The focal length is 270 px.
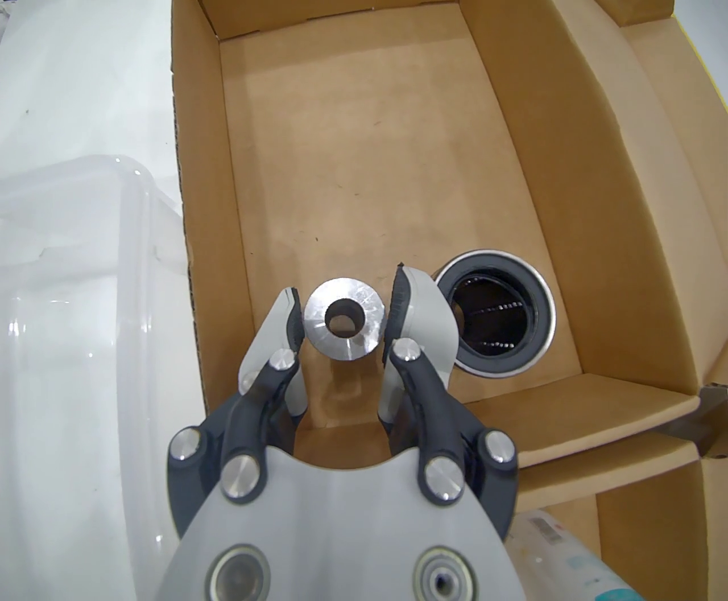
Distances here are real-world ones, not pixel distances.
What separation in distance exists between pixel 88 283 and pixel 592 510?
1.225ft

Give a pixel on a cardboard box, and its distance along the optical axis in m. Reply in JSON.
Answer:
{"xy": [365, 160], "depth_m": 0.191}

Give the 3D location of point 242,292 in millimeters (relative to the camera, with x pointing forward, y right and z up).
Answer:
(166, -67, -2)

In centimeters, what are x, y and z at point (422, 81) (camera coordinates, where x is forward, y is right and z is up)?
(19.8, 5.4, 15.8)

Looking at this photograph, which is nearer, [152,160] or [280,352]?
[280,352]

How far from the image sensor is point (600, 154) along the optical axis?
0.429ft

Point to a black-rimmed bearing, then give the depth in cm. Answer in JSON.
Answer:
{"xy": [495, 365], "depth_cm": 10.3}

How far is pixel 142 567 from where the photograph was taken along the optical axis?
0.07 m

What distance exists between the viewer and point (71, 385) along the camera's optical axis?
179 mm

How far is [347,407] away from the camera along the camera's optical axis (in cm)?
16.8

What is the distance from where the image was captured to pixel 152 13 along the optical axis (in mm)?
226

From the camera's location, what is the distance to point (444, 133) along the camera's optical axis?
0.630 ft

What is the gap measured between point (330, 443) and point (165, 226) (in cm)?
13.2

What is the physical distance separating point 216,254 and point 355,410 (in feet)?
0.40

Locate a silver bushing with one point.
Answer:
(368, 320)

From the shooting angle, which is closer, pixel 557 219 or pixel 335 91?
pixel 557 219

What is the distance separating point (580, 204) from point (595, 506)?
0.19 metres

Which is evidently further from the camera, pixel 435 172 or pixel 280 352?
pixel 435 172

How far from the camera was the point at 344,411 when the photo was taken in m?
0.17

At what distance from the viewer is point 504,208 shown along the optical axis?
183mm
